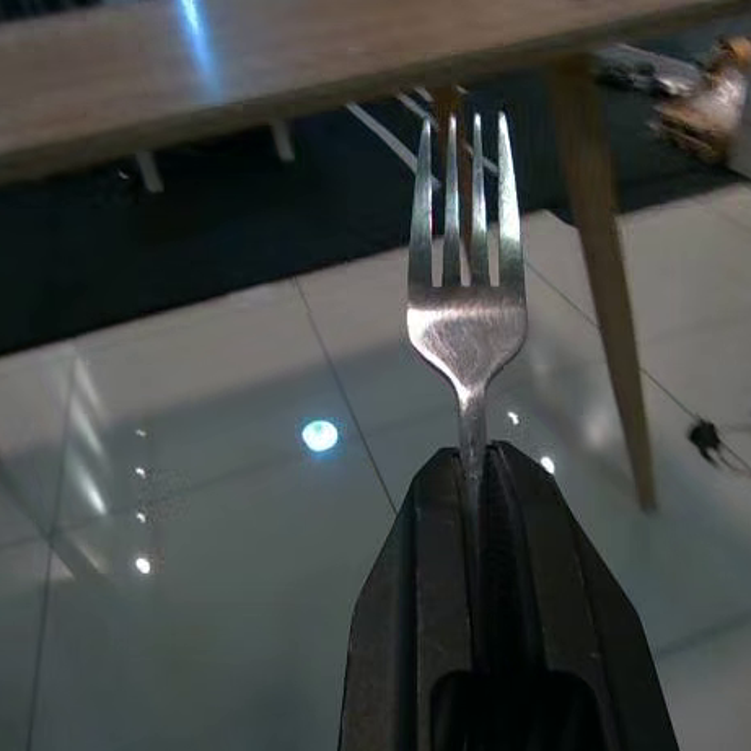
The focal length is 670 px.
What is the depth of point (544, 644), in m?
0.07
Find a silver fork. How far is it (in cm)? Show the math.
Position in the image: (466, 329)
Edges: (407, 322), (524, 314)
Span in pixels = sqrt((524 - 407)**2 + (322 - 314)**2) = 117 px
True span ~ 2.2 cm
Distance from the camera = focal length * true span / span in pixels = 670 * 2.2 / 117 = 12.6 cm
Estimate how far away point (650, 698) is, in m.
0.07
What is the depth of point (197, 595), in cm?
92.8
